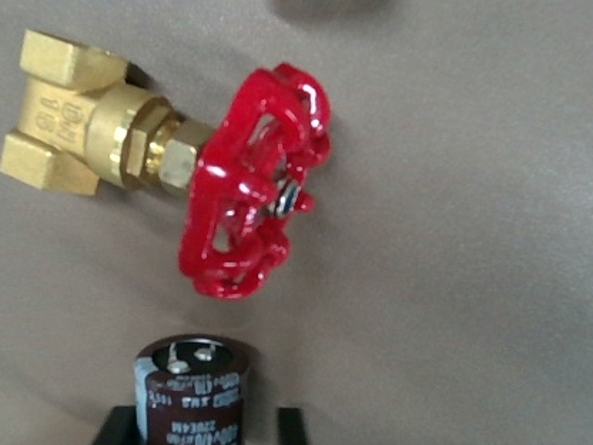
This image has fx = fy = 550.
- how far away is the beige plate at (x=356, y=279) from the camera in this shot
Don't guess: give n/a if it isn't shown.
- n/a
- Give the pixel coordinates of the red-handled valve. Don't guess: give n/a if it isn't shown.
- (x=208, y=173)
